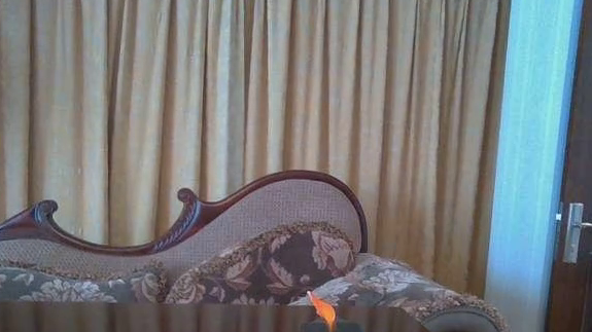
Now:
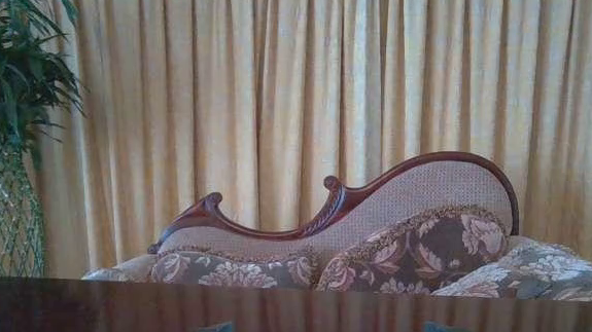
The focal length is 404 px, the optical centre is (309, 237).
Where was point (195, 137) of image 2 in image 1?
[31, 137]
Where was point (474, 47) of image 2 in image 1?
[332, 77]
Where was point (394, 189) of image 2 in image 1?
[251, 205]
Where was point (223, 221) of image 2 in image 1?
[58, 233]
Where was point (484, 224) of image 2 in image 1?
[333, 240]
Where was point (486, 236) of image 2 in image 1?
[334, 252]
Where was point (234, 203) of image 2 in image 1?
[78, 214]
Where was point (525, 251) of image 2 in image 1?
[369, 266]
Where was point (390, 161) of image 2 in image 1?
[251, 178]
